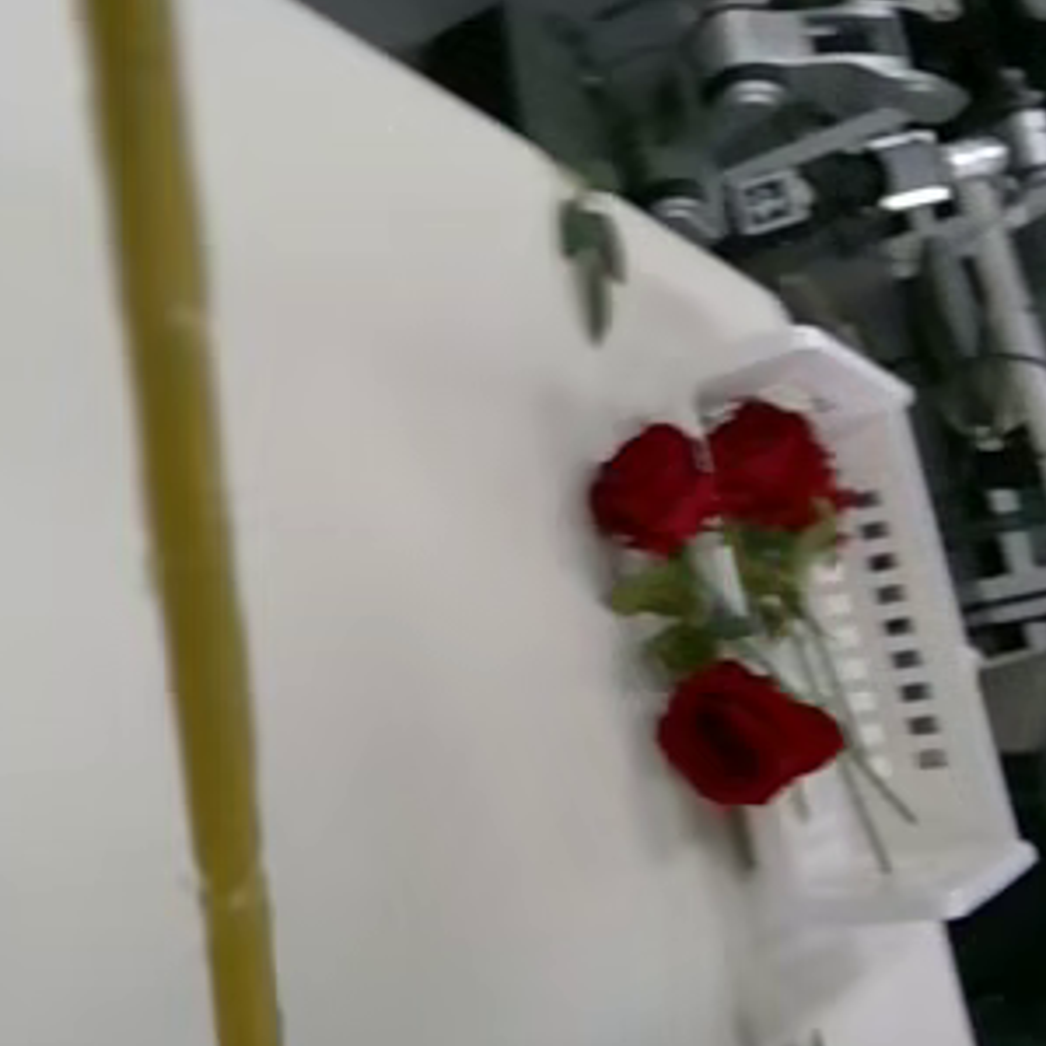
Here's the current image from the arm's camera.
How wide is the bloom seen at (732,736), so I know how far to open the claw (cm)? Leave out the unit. 8.0
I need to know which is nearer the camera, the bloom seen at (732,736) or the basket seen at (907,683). bloom
